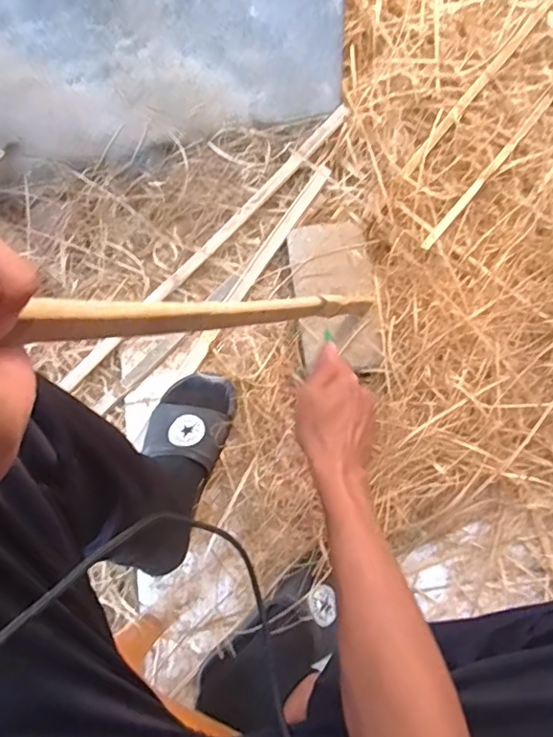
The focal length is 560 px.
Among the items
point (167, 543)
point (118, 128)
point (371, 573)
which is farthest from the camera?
point (118, 128)

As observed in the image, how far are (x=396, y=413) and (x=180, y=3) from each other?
54.2cm

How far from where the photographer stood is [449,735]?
12.54 inches

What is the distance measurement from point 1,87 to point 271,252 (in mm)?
396

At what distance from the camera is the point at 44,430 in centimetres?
37.5

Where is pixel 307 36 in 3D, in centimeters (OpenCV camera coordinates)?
(4.0, -42.4, 70.7)

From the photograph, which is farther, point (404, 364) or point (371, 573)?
point (404, 364)

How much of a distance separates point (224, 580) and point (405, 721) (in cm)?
42.0

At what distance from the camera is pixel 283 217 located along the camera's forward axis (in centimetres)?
82.5

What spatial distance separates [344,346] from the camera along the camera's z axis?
0.729 meters

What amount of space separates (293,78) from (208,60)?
121 mm

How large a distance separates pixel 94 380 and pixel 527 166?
0.707 meters

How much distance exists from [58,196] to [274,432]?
495 mm

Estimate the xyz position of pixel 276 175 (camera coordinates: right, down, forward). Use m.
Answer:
(0.001, -0.282, 0.813)

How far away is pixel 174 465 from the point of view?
27.23 inches

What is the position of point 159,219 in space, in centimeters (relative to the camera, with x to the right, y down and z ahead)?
(-17.8, -22.8, 86.2)

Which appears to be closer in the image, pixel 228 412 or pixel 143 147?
pixel 228 412

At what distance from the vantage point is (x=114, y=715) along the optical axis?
0.377m

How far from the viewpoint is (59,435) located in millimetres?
397

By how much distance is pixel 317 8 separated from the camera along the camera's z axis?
0.667m

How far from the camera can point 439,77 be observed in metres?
0.836

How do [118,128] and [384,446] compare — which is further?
[118,128]

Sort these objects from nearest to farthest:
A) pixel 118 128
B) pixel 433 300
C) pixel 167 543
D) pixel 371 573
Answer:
pixel 371 573
pixel 167 543
pixel 433 300
pixel 118 128
